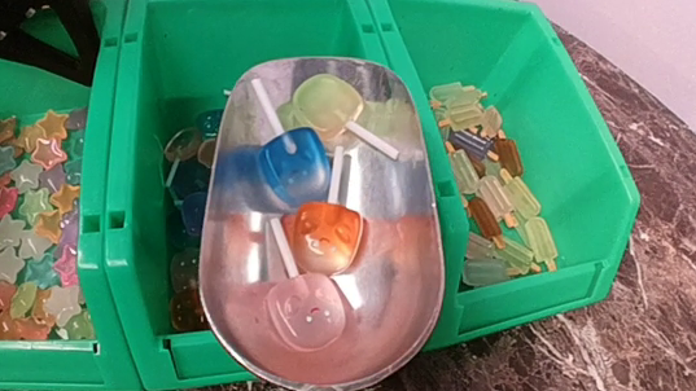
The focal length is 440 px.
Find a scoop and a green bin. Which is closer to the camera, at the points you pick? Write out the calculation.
Scoop: at (394, 284), depth ~ 10.8 cm
Green bin: at (494, 44), depth ~ 25.9 cm
Depths: 10.8 < 25.9
Closer: scoop
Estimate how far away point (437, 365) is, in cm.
20.7
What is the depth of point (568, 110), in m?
0.220
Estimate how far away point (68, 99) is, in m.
0.238
